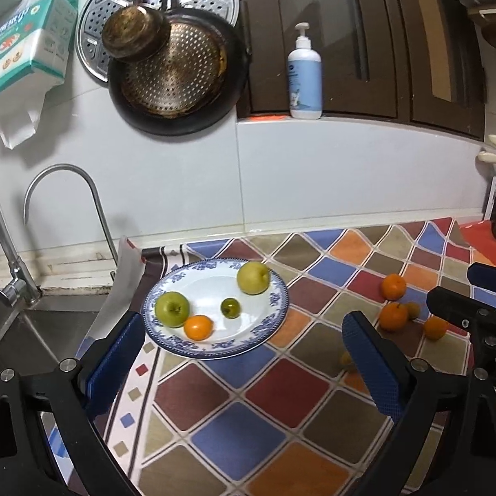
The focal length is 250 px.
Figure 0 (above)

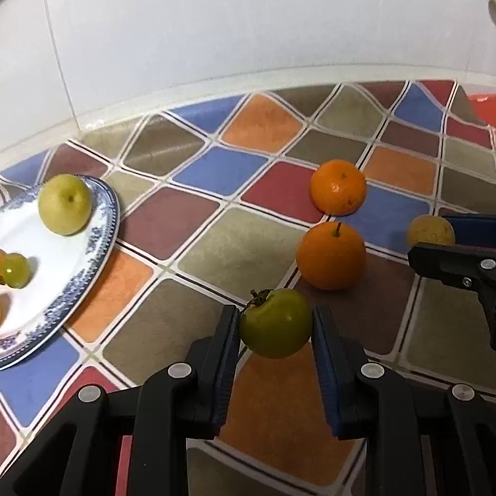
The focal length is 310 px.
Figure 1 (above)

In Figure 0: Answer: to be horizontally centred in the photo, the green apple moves right.
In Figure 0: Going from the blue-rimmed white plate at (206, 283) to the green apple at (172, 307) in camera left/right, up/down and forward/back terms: 1 inch to the left, 1 inch down and 4 inches back.
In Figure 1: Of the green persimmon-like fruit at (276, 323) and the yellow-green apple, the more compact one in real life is the green persimmon-like fruit.
